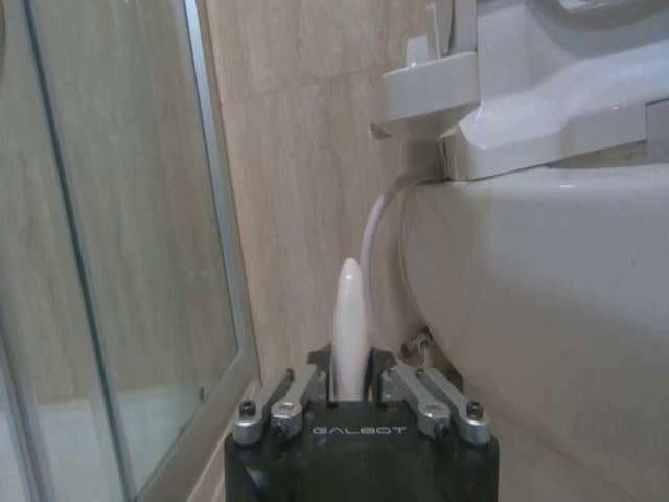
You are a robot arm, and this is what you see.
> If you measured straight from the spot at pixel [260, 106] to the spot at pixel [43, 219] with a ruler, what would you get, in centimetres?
51.6cm
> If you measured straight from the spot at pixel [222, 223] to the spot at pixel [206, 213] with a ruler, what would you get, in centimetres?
3.2cm
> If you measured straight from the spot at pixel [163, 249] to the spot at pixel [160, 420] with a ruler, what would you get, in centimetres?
20.8cm
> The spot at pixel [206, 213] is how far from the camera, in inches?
25.3in
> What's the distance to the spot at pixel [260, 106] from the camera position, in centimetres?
64.4cm
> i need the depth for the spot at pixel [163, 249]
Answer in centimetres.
57.0cm
